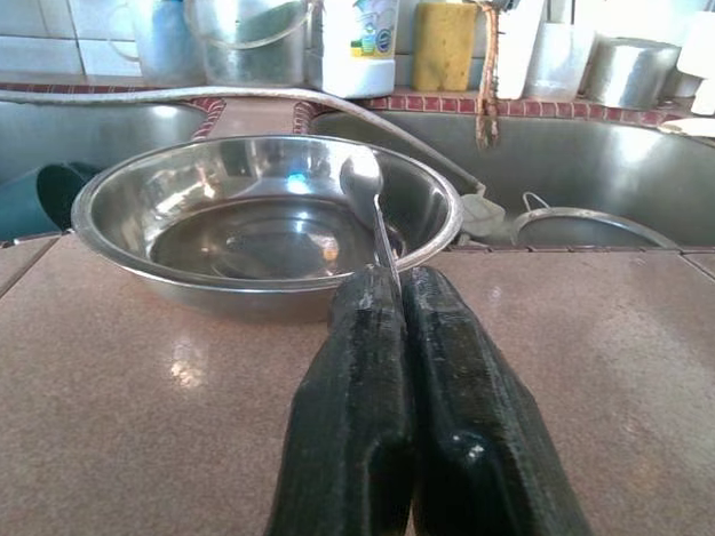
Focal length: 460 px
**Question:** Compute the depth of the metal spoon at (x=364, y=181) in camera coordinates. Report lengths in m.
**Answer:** 0.227 metres

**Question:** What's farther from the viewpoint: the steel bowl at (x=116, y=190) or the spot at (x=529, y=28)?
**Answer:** The spot at (x=529, y=28)

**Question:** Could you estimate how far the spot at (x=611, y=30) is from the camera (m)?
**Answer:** 0.526 metres

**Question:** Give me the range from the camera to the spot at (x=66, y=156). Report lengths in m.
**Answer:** 0.479 metres

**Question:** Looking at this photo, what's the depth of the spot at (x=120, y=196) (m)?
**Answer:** 0.192 metres

